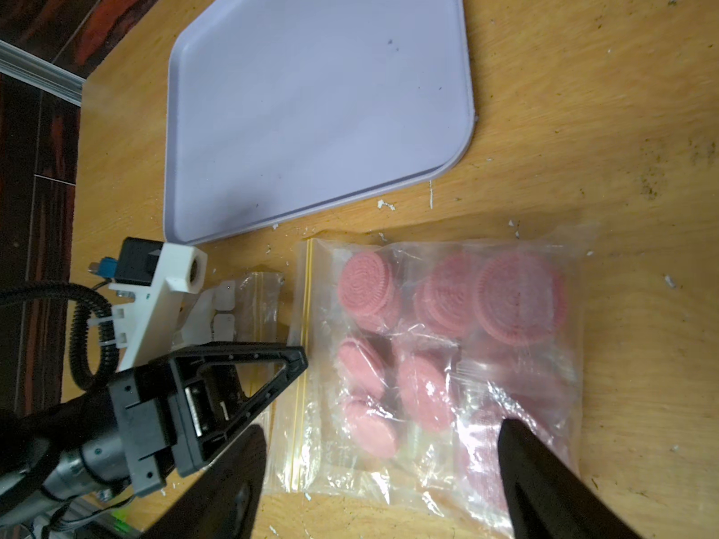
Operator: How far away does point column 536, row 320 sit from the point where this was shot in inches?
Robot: About 5.3 in from the camera.
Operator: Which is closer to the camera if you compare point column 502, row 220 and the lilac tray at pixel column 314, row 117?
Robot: That's point column 502, row 220.
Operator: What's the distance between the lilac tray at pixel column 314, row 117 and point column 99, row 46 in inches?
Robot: My estimate is 25.2 in.
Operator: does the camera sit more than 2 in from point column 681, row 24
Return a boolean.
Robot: true
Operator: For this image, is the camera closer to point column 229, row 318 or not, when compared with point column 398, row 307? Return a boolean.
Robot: false
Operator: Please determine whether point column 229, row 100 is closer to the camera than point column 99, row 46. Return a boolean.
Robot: true
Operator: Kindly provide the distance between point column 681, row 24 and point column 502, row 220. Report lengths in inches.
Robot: Estimated: 4.8 in.
